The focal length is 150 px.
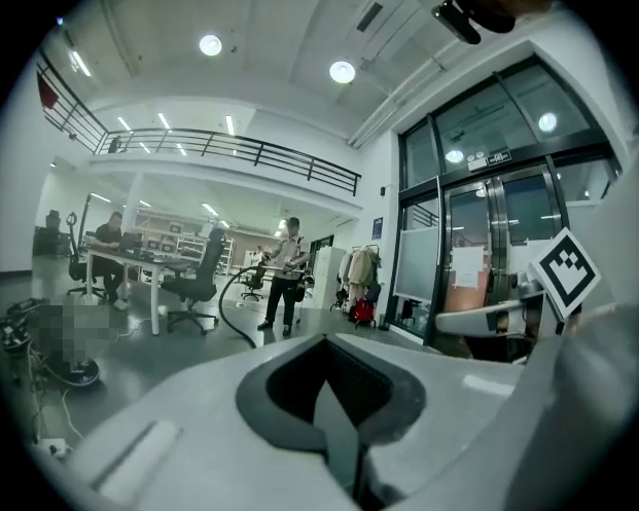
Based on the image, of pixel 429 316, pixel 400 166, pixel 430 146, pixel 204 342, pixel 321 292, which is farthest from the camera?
pixel 321 292

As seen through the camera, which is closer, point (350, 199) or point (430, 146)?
point (430, 146)

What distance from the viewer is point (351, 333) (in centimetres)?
216.2

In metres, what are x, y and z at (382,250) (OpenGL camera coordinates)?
(1.149, 0.096, -2.715)

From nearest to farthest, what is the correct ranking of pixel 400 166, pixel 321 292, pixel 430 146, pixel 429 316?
pixel 429 316 → pixel 430 146 → pixel 400 166 → pixel 321 292

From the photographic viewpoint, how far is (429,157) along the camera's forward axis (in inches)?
87.58

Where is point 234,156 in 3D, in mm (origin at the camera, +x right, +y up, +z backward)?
(-1854, 2141, -2796)

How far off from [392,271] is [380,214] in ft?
3.797

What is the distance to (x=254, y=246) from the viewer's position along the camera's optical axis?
6.136 metres

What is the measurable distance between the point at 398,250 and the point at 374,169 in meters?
2.015

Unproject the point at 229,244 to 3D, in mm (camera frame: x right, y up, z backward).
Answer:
(-3590, 458, -5737)

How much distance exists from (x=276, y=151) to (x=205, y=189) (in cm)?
185.8

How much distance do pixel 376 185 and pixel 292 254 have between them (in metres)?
2.478

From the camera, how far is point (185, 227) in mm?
2540

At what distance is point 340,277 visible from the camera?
10.269 ft

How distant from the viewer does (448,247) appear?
1.795 m

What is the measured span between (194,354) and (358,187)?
14.387 ft

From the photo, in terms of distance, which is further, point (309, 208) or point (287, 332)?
point (309, 208)

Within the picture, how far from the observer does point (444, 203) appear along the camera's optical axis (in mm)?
1878

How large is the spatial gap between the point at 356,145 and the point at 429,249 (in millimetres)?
3402

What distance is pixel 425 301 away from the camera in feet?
6.636

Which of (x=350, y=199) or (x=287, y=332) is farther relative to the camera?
(x=350, y=199)

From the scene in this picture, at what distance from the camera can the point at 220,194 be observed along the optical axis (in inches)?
127.85
